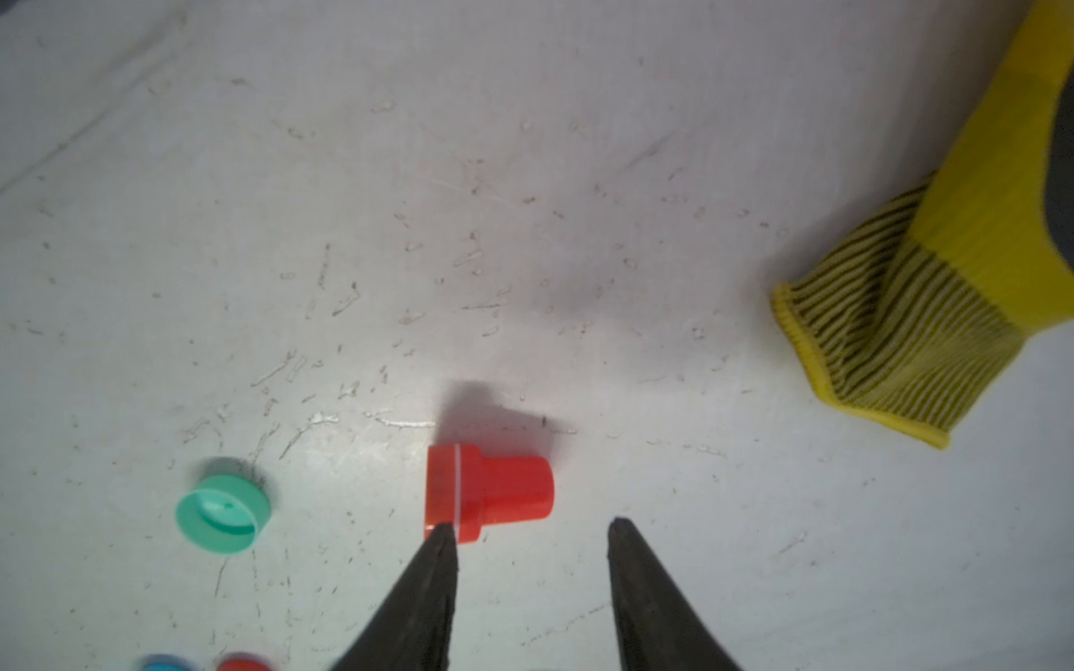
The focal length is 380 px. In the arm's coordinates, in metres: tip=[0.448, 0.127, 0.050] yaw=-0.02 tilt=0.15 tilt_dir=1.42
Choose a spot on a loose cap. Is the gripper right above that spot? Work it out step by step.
Loose cap: pixel (224, 514)
Spot straight below the gripper: (531, 472)
Offset right in the picture ≈ -0.108 m
Offset up in the picture ≈ -0.022 m
Picture right, in the arm's axes = (cos(yaw), sin(yaw)) = (cos(-0.02), sin(-0.02)) = (1.000, -0.020)
Picture up, in the arm's axes = (-sin(yaw), cos(yaw)) = (0.020, 1.000)
Move = offset right × picture right + offset up × picture up = -0.108 × (1.000, -0.020) + (-0.022) × (0.020, 1.000) = (-0.108, -0.020) m
New position = tip + move = (0.448, 0.127) + (-0.108, -0.020) = (0.340, 0.107) m
Distance to move = √((-0.108)² + (-0.020)²) = 0.110 m
Lined up (within 0.02 m)? 0.110 ≥ 0.02, so no
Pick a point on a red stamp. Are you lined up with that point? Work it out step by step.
Red stamp: pixel (488, 494)
Spot straight below the gripper: (531, 472)
Offset right in the picture ≈ -0.013 m
Offset up in the picture ≈ -0.002 m
Picture right, in the arm's axes = (cos(yaw), sin(yaw)) = (cos(-0.02), sin(-0.02)) = (1.000, -0.020)
Picture up, in the arm's axes = (-sin(yaw), cos(yaw)) = (0.020, 1.000)
Move = offset right × picture right + offset up × picture up = -0.013 × (1.000, -0.020) + (-0.002) × (0.020, 1.000) = (-0.013, -0.002) m
New position = tip + move = (0.448, 0.127) + (-0.013, -0.002) = (0.435, 0.125) m
Distance to move = √((-0.013)² + (-0.002)²) = 0.013 m
Lined up (within 0.02 m)? 0.013 < 0.02, so yes
